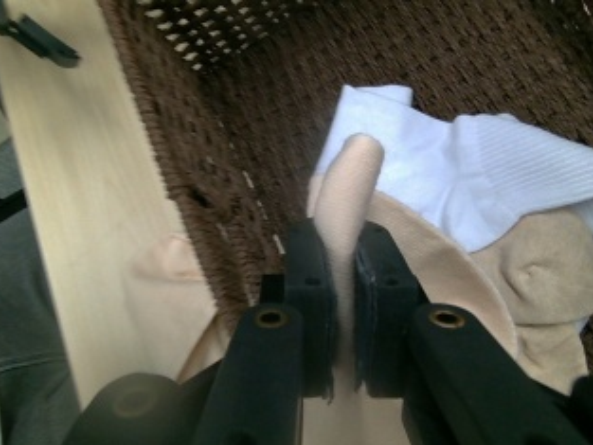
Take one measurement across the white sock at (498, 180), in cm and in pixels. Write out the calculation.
Physical size: about 8.0 cm
Opposite edges: (474, 251), (518, 122)
Apparent size = sqrt((518 - 474)^2 + (251 - 122)^2) = 136 px
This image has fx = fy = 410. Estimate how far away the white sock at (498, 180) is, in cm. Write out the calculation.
Distance = focal length * physical size / apparent size = 410 * 8.0 / 136 = 24.1 cm
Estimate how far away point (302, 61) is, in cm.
30.8
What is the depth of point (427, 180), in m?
0.255
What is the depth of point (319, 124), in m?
0.292
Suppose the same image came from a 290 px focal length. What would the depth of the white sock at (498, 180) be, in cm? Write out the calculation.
Distance = focal length * physical size / apparent size = 290 * 8.0 / 136 = 17.1 cm
